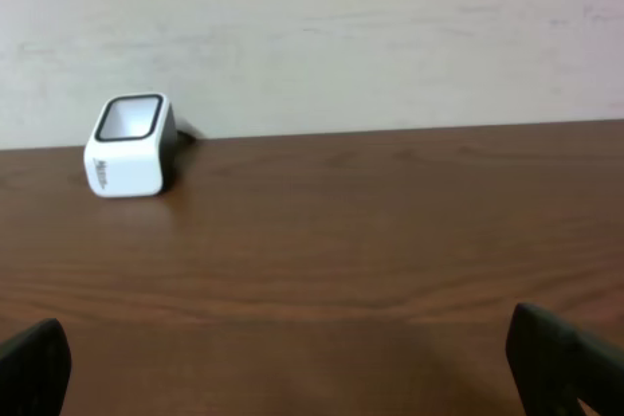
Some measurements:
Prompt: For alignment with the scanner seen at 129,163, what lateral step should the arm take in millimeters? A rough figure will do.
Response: 164 left

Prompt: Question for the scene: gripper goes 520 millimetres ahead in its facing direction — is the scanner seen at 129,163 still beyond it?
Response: Nope

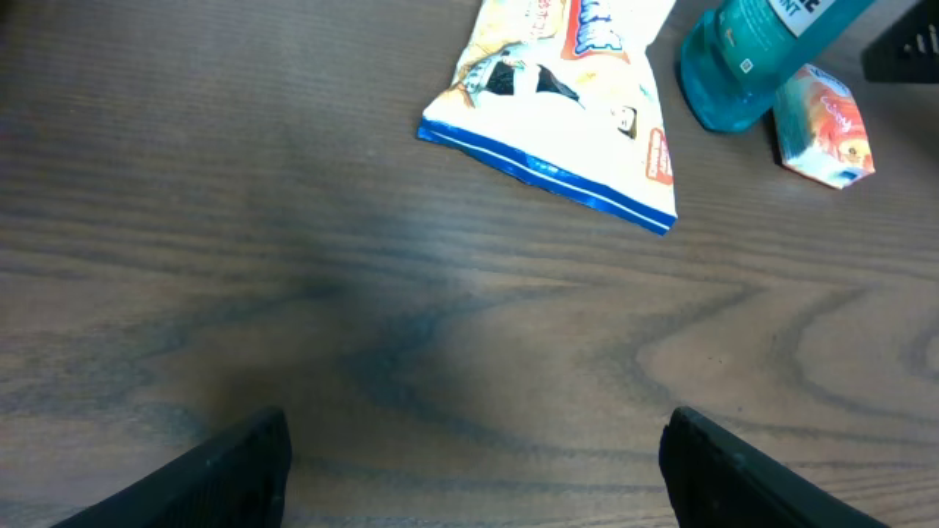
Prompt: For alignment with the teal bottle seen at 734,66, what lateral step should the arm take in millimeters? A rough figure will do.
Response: 151 right

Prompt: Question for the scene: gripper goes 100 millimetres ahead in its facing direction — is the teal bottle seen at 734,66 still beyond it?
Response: Yep

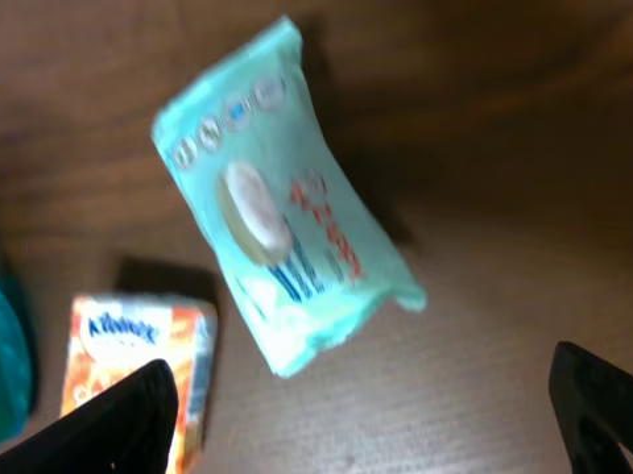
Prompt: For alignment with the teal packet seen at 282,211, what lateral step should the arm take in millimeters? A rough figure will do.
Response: 25 left

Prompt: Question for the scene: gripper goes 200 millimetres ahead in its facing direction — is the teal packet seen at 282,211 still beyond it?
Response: Nope

